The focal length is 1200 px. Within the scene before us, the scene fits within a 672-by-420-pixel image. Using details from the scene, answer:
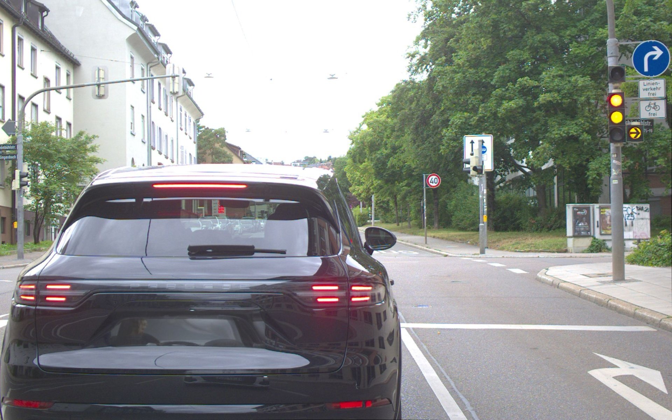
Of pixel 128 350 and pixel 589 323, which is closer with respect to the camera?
pixel 128 350

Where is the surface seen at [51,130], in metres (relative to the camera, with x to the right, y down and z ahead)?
(-12.22, -3.25, 51.91)

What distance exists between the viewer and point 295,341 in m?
5.38

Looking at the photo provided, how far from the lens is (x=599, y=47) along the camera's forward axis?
41.4m

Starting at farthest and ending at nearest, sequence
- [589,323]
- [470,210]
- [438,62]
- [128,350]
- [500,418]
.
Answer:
[470,210]
[438,62]
[589,323]
[500,418]
[128,350]

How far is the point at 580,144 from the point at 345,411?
37.3m

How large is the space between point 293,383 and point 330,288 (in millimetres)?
450

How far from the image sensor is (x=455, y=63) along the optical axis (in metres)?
55.4

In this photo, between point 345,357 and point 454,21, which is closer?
point 345,357

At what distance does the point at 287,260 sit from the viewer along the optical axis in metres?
5.40

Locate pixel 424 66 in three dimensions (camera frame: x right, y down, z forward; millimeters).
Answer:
(3991, -6127, 53076)

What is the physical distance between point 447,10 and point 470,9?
3.35 ft

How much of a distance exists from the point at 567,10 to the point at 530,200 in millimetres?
18563

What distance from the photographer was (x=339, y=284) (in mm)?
5432

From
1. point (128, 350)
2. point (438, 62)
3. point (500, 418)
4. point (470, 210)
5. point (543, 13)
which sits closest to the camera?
point (128, 350)

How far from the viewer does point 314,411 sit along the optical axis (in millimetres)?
5255

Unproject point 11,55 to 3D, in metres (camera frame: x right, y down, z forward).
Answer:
(-14.10, -6.52, 52.48)

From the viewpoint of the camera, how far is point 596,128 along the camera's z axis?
40.2 m

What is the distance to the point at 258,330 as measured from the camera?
17.4 ft

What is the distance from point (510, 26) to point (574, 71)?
11.2 feet

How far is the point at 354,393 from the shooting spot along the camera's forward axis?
5355mm

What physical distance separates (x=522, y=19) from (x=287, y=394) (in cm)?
4269
